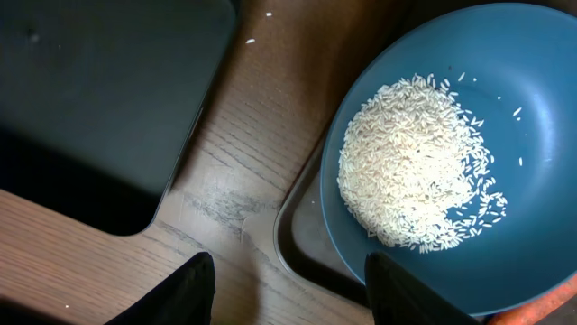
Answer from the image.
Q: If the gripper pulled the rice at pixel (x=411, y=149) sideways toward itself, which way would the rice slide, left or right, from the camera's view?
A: left
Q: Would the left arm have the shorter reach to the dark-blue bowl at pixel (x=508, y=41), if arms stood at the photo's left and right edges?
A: no
